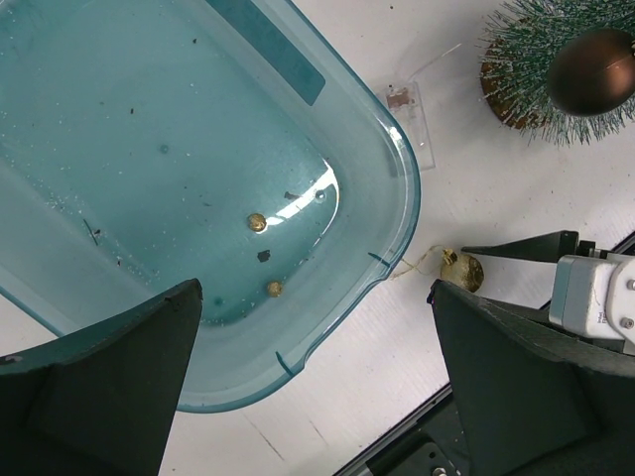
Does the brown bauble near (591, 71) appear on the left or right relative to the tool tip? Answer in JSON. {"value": "right"}
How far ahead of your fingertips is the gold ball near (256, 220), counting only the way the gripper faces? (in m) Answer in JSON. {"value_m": 0.142}
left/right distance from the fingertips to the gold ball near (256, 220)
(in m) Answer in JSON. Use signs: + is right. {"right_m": -0.052}
